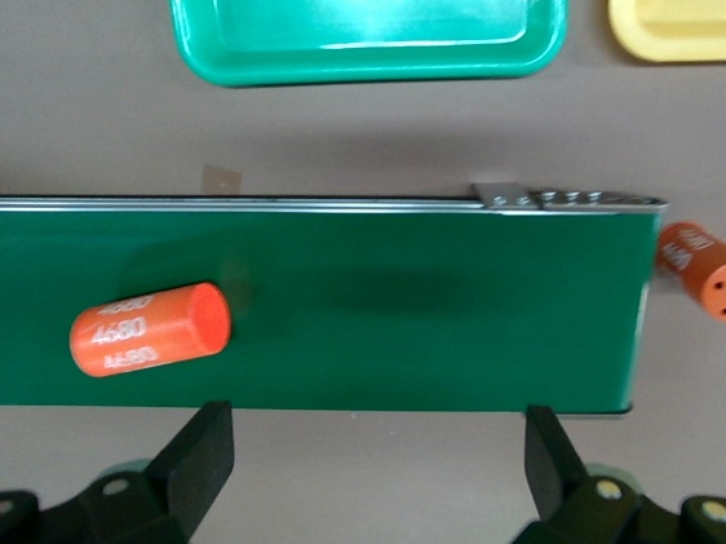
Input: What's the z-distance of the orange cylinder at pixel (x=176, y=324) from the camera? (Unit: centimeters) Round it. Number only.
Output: 30
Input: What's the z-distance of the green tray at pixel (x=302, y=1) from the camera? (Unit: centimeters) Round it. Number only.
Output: 34
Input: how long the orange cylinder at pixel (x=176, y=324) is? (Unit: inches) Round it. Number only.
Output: 4
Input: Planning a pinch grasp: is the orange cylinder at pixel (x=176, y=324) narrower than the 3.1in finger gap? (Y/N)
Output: Y
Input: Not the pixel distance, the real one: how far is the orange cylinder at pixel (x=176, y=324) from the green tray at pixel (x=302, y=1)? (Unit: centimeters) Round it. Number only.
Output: 23
